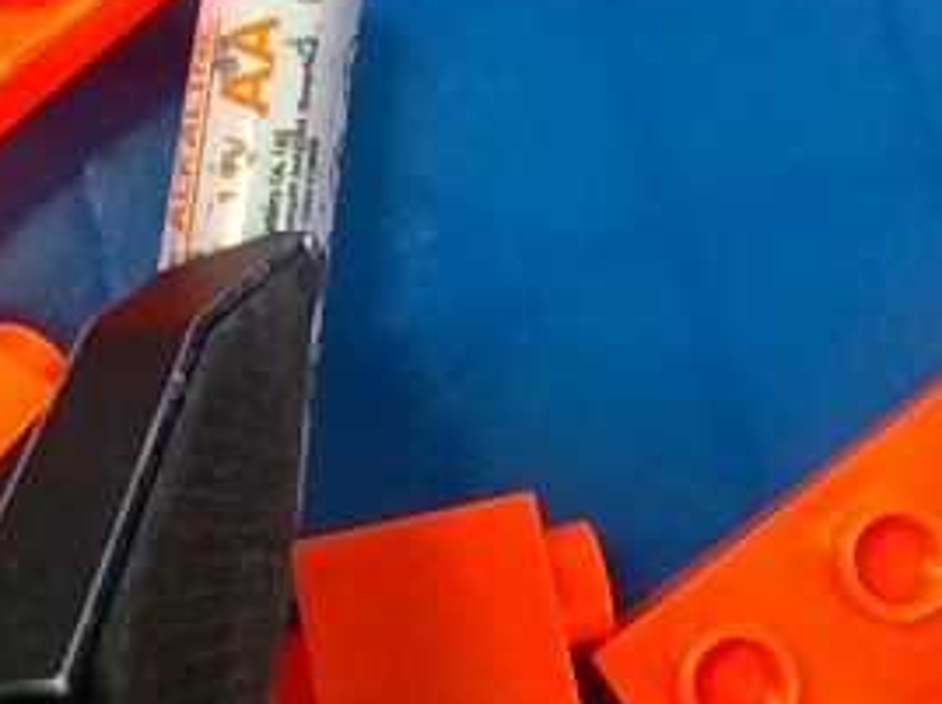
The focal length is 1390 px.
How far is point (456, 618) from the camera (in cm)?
10.5
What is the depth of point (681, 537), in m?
0.12
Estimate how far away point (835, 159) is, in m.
0.13
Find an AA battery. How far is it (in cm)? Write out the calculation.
Location: (257, 117)
Opposite edges: (188, 99), (344, 121)
Span in the image = √((344 − 188)² + (121 − 99)²) = 158 px
Actual span ≈ 1.3 cm
Depth = focal length × actual span ÷ span in the image = 1390 × 1.3 ÷ 158 = 11.4 cm
